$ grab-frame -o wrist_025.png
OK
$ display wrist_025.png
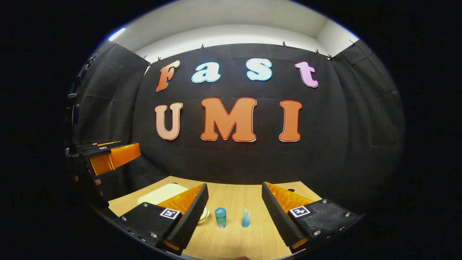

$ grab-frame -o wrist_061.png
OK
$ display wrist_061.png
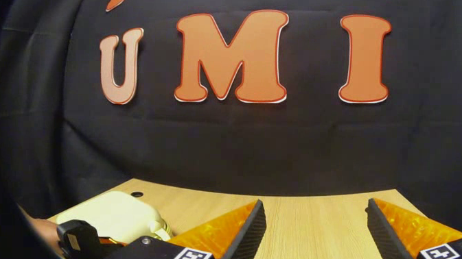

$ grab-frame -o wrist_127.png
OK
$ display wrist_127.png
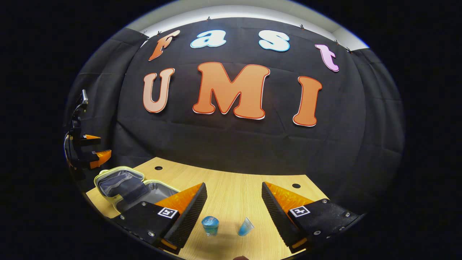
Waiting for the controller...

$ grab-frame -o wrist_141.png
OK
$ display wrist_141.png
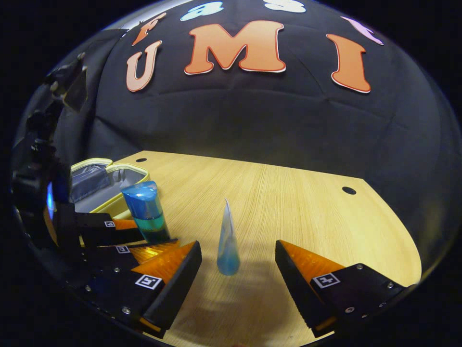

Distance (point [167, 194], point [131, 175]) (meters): 0.140
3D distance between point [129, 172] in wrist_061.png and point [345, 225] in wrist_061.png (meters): 0.904
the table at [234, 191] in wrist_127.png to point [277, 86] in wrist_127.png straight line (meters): 0.634
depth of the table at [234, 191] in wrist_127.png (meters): 0.516
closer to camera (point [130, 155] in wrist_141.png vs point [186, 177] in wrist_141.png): point [186, 177] in wrist_141.png
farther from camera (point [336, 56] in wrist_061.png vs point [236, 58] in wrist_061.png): point [236, 58] in wrist_061.png
